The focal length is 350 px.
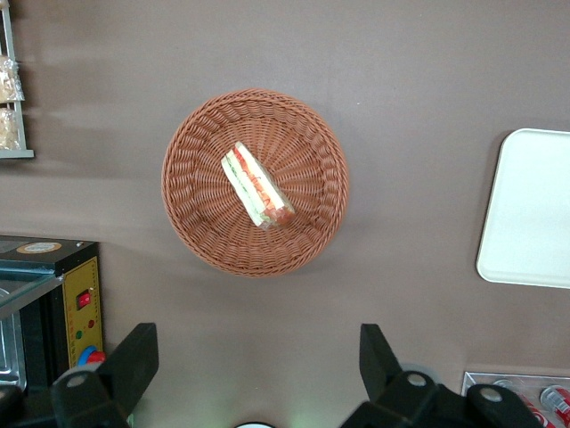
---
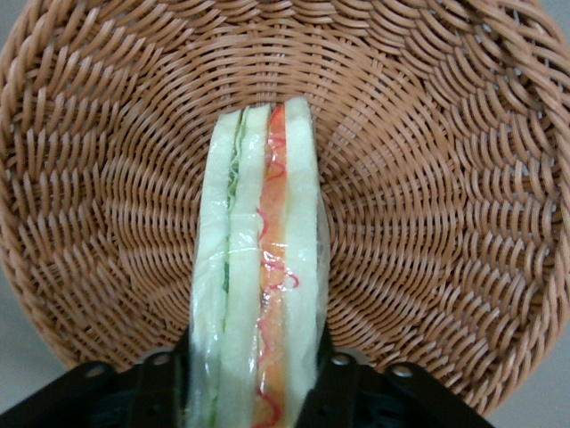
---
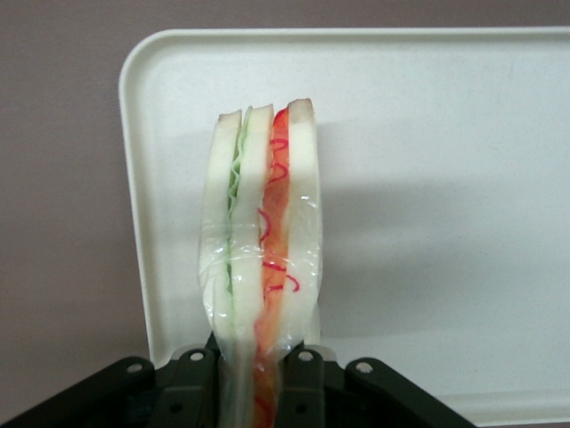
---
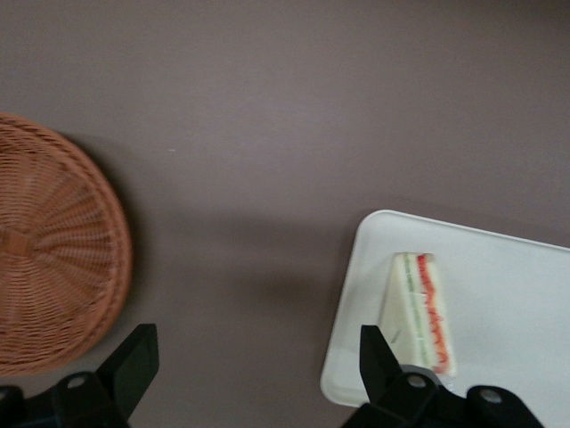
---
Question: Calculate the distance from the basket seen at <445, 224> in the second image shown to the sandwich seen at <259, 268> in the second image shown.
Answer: about 12.3cm

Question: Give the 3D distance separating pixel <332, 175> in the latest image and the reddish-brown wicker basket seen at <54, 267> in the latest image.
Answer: about 35.8cm

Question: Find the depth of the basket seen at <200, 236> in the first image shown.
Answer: about 58.2cm

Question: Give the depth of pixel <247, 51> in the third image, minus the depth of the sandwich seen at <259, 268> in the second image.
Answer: 7.4cm

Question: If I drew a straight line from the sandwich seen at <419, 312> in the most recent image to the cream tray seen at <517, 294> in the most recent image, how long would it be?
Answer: about 16.8cm

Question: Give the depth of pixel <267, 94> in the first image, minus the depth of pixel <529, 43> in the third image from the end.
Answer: 38.0cm

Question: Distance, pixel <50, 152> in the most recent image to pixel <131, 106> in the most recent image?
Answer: about 10.4cm

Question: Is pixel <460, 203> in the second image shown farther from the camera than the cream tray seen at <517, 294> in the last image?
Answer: no

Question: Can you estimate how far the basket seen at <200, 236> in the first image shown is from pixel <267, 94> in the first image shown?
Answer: about 25.4cm

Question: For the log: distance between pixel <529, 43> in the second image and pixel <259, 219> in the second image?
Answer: about 12.3cm

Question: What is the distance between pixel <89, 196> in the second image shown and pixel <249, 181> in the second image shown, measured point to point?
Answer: about 12.9cm

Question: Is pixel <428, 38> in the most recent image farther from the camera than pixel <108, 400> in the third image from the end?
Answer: yes

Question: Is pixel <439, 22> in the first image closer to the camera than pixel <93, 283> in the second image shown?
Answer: no

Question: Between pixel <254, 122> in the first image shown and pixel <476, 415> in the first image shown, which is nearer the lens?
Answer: pixel <476, 415> in the first image shown

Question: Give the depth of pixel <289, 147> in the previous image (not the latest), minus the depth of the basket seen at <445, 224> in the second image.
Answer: -6.1cm

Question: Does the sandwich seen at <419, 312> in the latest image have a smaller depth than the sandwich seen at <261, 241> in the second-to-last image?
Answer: no

